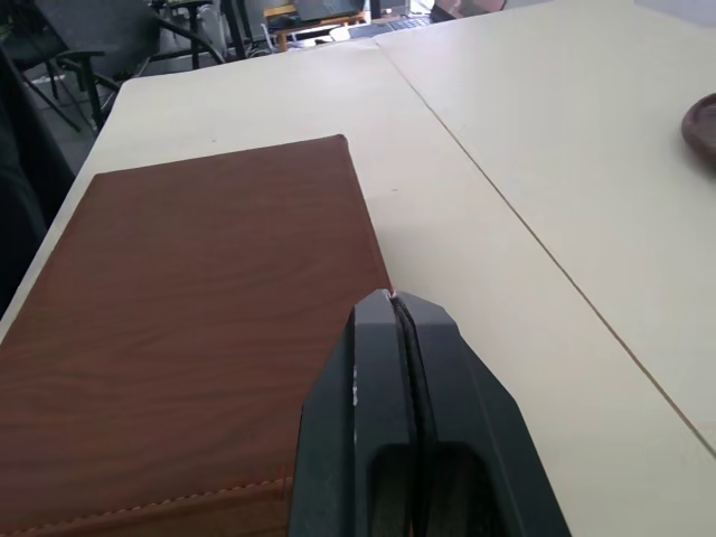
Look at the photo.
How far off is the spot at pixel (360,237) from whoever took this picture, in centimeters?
Roughly 21 cm

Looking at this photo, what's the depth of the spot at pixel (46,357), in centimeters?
Roughly 17 cm

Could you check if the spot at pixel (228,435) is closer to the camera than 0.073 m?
No

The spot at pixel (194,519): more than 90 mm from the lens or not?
Yes

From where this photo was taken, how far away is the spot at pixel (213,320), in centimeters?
Roughly 17 cm

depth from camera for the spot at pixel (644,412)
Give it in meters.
Roughly 0.20 m

